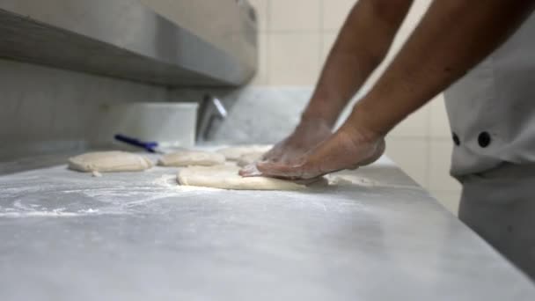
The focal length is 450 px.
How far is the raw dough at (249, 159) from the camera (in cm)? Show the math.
Edges: (236, 162), (265, 152)
Physical size ≈ 7.5 cm
Size in pixels = √((265 − 236)² + (162 − 152)²) = 31 px
Depth = focal length × physical size / size in pixels = 450 × 7.5 / 31 = 108.9 cm
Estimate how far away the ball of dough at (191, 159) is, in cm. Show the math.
Edges: (158, 158), (225, 158)
Physical size ≈ 16.2 cm
Size in pixels = 225 − 158 = 67 px
Depth = focal length × physical size / size in pixels = 450 × 16.2 / 67 = 108.8 cm
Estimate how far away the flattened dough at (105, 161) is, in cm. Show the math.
Edges: (67, 163), (151, 159)
Physical size ≈ 17.9 cm
Size in pixels = √((151 − 67)² + (163 − 159)²) = 84 px
Depth = focal length × physical size / size in pixels = 450 × 17.9 / 84 = 95.9 cm
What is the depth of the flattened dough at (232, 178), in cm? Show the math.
Edges: (175, 178), (306, 186)
Physical size ≈ 22.1 cm
Size in pixels = √((306 − 175)² + (186 − 178)²) = 131 px
Depth = focal length × physical size / size in pixels = 450 × 22.1 / 131 = 75.9 cm
